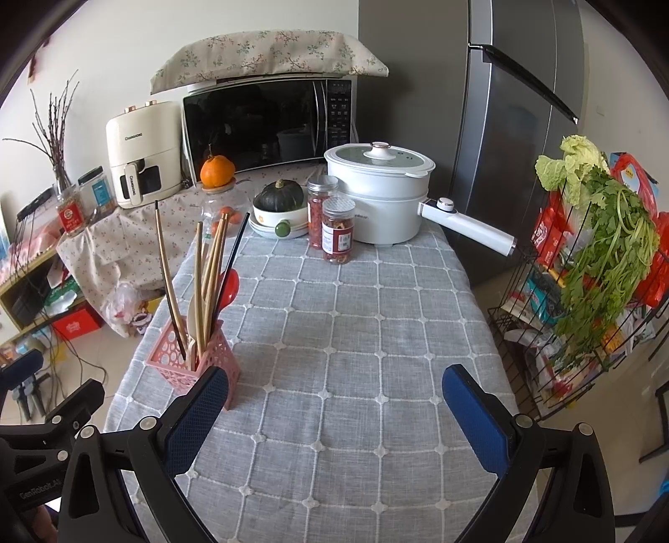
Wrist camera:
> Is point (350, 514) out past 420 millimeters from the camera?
no
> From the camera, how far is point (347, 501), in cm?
The camera is 20.6 centimeters from point (347, 501).
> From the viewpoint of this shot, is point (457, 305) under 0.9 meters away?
yes
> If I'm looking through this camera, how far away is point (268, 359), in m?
I'd estimate 0.341 meters.
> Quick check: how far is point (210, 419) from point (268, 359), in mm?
Around 261 millimeters, point to point.
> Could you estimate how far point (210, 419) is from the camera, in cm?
I'd estimate 8.7 centimeters.
